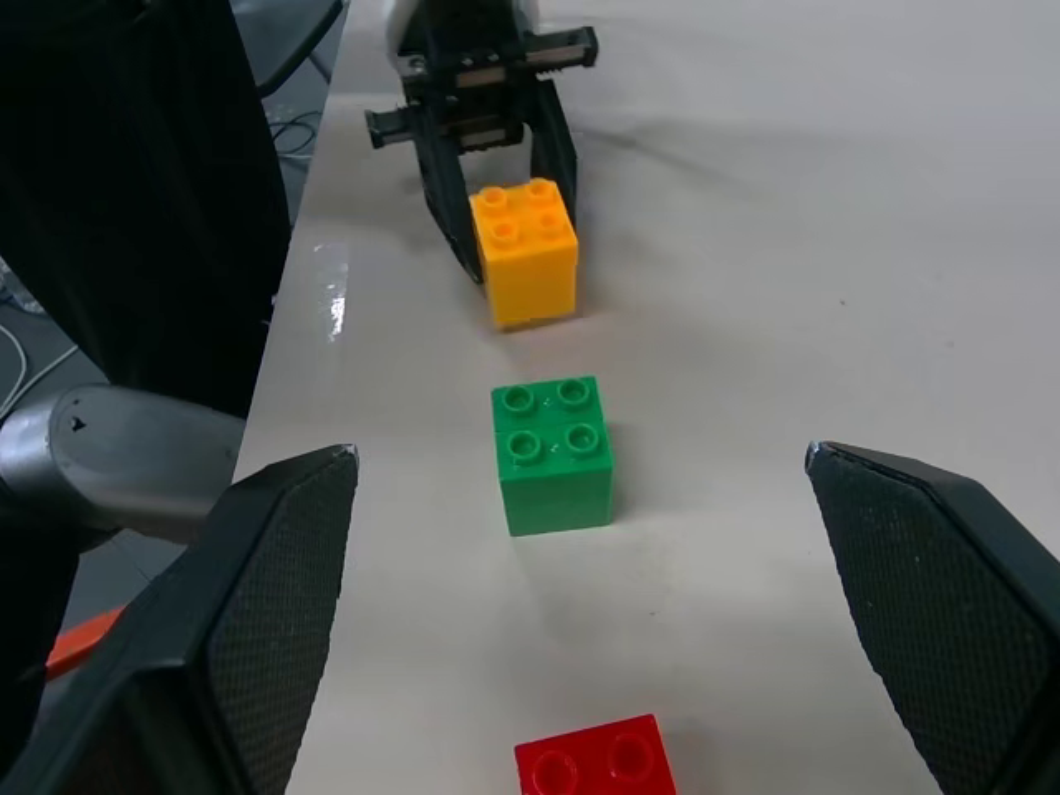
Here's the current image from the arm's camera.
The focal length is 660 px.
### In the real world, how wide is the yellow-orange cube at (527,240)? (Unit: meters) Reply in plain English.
The width of the yellow-orange cube at (527,240) is 0.031 meters.

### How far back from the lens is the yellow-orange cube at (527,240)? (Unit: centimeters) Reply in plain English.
From the lens, the yellow-orange cube at (527,240) is about 21.0 centimeters away.

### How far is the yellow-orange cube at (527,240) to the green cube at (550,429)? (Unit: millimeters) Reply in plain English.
The actual distance between the yellow-orange cube at (527,240) and the green cube at (550,429) is close to 69 millimeters.

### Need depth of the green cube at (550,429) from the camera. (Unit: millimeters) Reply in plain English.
The green cube at (550,429) is at a depth of 175 millimeters.

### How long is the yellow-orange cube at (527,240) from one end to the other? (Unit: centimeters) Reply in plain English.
Physically, the yellow-orange cube at (527,240) is about 4.7 centimeters in length.

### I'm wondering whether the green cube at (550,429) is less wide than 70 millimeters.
yes

